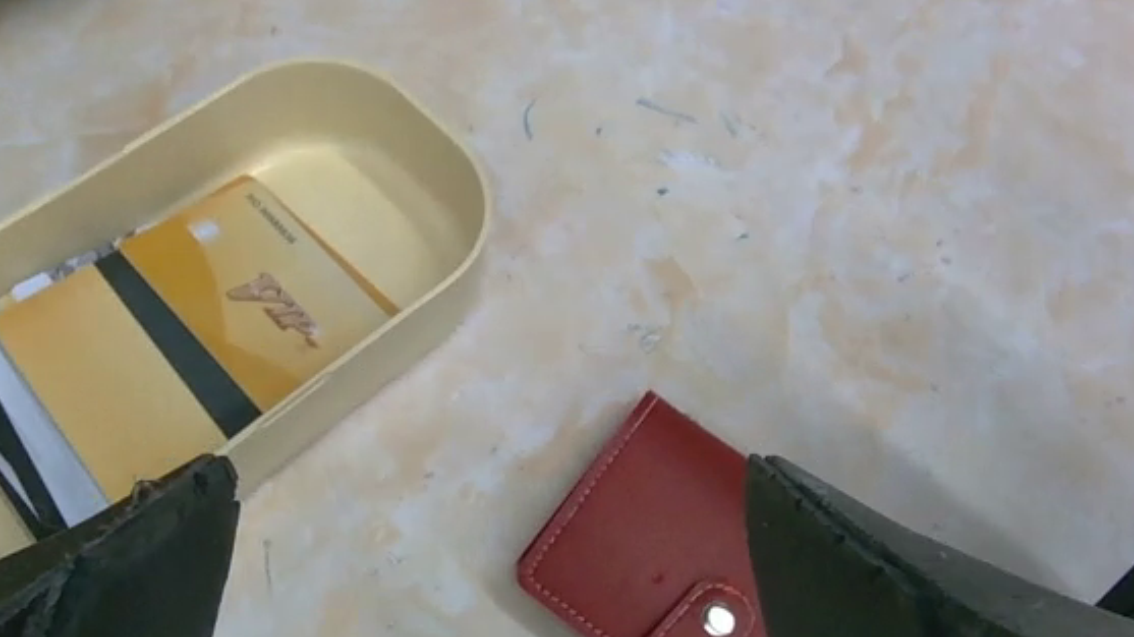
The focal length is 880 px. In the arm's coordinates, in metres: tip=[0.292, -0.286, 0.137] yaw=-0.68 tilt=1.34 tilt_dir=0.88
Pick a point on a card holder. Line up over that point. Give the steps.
Card holder: pixel (648, 558)
Spot straight below the gripper: (465, 619)
Offset right in the image: about 0.053 m
Offset up in the image: about 0.014 m
Image right, in the arm's axes = (cos(yaw), sin(yaw)) = (cos(-0.68), sin(-0.68)) = (0.778, -0.629)
Image up, in the arm's axes = (-sin(yaw), cos(yaw)) = (0.629, 0.778)
Move = offset right * image right + offset up * image up = 0.053 * (0.778, -0.629) + 0.014 * (0.629, 0.778) = (0.050, -0.022) m
Target = tip + move = (0.292, -0.286) + (0.050, -0.022) = (0.342, -0.308) m
Length of the move = sqrt(0.050^2 + (-0.022)^2) = 0.055 m
Already lined up (within 0.02 m)? 0.055 >= 0.02, so no
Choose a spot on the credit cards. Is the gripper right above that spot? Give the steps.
Credit cards: pixel (159, 334)
Spot straight below the gripper: (465, 619)
Offset right in the image: about -0.096 m
Offset up in the image: about 0.078 m
Image right, in the arm's axes = (cos(yaw), sin(yaw)) = (cos(-0.68), sin(-0.68)) = (0.778, -0.629)
Image up, in the arm's axes = (-sin(yaw), cos(yaw)) = (0.629, 0.778)
Move = offset right * image right + offset up * image up = -0.096 * (0.778, -0.629) + 0.078 * (0.629, 0.778) = (-0.026, 0.121) m
Target = tip + move = (0.292, -0.286) + (-0.026, 0.121) = (0.266, -0.165) m
Length of the move = sqrt((-0.026)^2 + 0.121^2) = 0.124 m
Lined up (within 0.02 m)? 0.124 >= 0.02, so no
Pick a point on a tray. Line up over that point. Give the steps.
Tray: pixel (475, 212)
Spot straight below the gripper: (465, 619)
Offset right in the image: about 0.001 m
Offset up in the image: about 0.120 m
Image right, in the arm's axes = (cos(yaw), sin(yaw)) = (cos(-0.68), sin(-0.68)) = (0.778, -0.629)
Image up, in the arm's axes = (-sin(yaw), cos(yaw)) = (0.629, 0.778)
Move = offset right * image right + offset up * image up = 0.001 * (0.778, -0.629) + 0.120 * (0.629, 0.778) = (0.076, 0.093) m
Target = tip + move = (0.292, -0.286) + (0.076, 0.093) = (0.368, -0.193) m
Length of the move = sqrt(0.076^2 + 0.093^2) = 0.120 m
Already lined up (within 0.02 m)? 0.120 >= 0.02, so no
